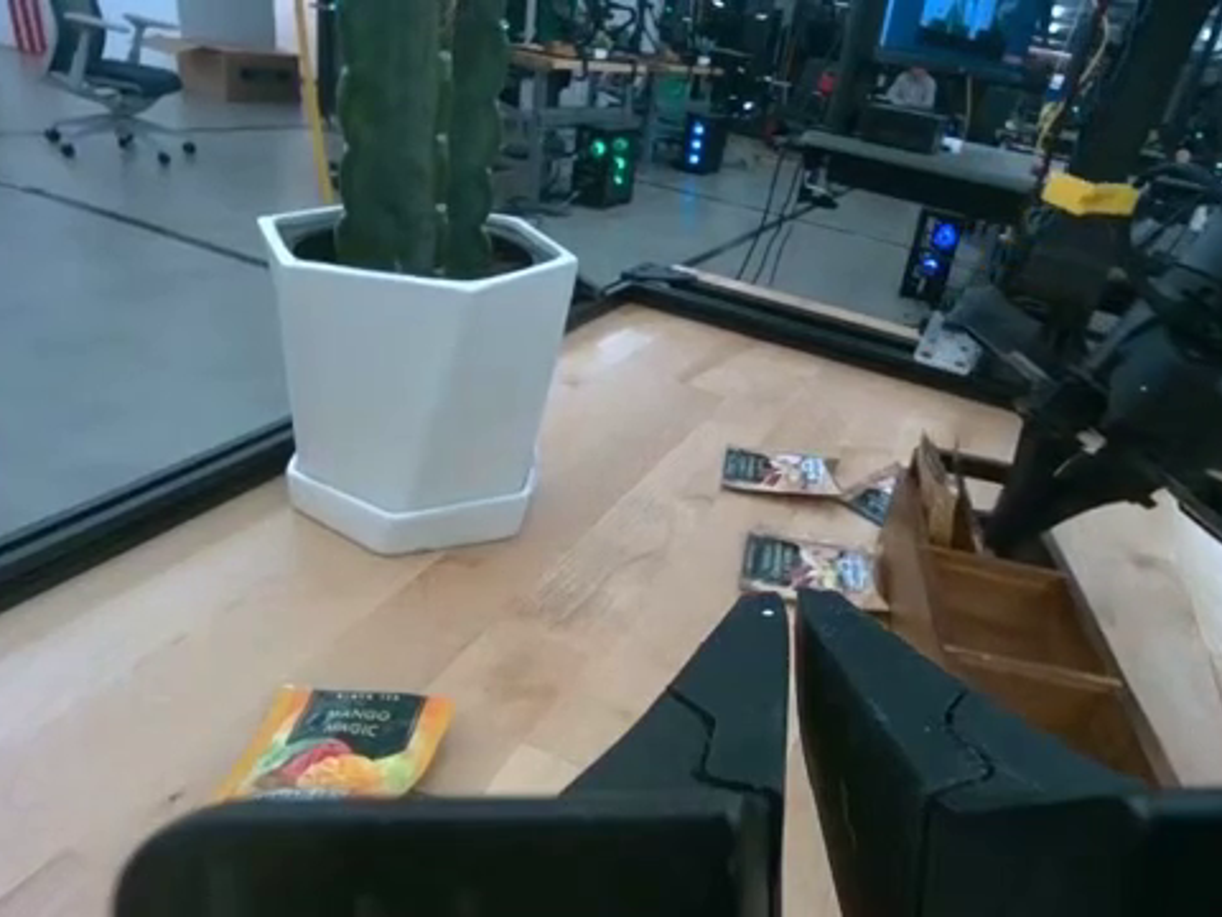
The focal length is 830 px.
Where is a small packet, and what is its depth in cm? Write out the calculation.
Position in the image: (347, 742)
Edge pixels: (252, 742), (438, 739)
Size in pixels = sqrt((438 - 252)**2 + (742 - 739)**2) = 186 px
True size ~ 6.3 cm
Distance from the camera = focal length * true size / size in pixels = 830 * 6.3 / 186 = 28.1 cm
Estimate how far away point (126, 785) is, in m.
0.263
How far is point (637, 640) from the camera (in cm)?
37.2
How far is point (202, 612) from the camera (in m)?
0.338
